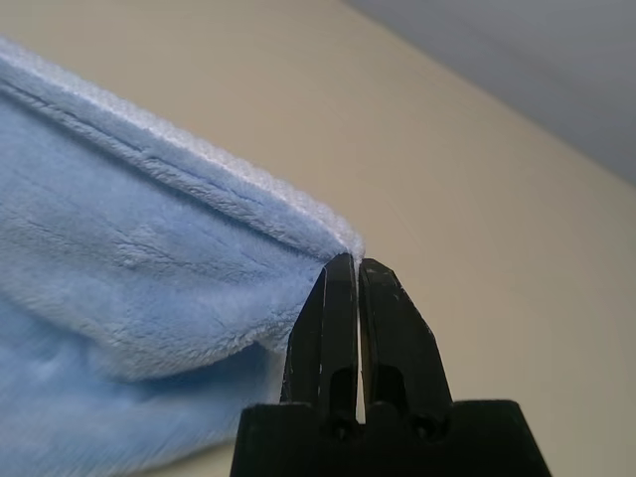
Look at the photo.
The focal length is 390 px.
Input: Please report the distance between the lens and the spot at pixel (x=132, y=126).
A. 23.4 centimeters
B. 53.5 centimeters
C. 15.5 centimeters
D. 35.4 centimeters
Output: C.
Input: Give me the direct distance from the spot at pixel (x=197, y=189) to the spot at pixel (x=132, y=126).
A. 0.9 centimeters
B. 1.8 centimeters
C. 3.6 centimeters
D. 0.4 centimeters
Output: C.
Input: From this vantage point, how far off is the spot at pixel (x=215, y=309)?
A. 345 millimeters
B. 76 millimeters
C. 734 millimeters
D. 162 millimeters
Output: D.
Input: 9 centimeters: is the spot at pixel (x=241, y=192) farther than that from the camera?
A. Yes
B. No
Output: A.
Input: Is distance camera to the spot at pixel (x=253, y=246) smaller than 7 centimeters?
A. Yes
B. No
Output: B.
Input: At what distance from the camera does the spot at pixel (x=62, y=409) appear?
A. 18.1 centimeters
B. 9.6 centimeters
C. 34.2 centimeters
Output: A.
